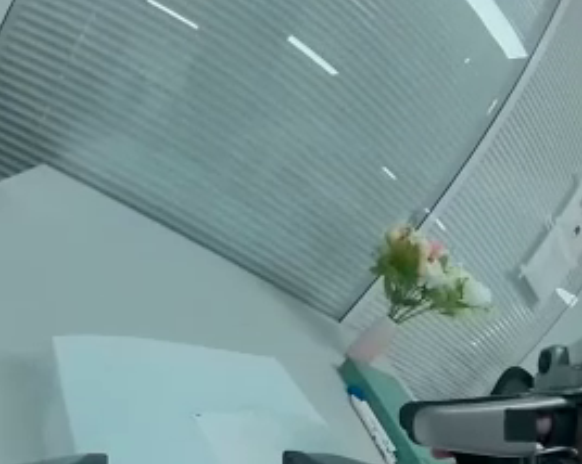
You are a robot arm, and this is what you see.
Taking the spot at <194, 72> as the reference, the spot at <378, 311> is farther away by 374 mm.
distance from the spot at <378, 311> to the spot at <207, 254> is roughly 583 mm
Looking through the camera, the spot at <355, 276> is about 955 mm away.
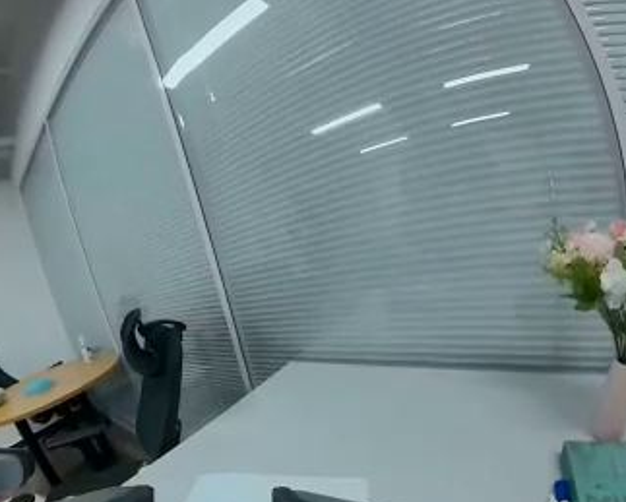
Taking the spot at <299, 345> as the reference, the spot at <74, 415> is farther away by 461 mm.
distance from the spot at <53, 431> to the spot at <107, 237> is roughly 2048 mm
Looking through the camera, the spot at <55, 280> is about 1903 mm away.
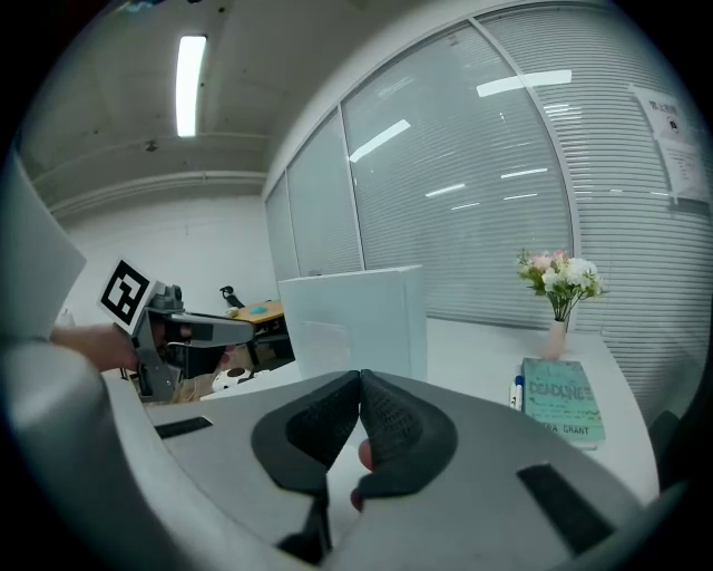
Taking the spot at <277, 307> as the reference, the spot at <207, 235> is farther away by 492 mm.
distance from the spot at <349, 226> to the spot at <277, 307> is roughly 1161 mm
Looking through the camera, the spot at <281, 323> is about 1862 mm away.
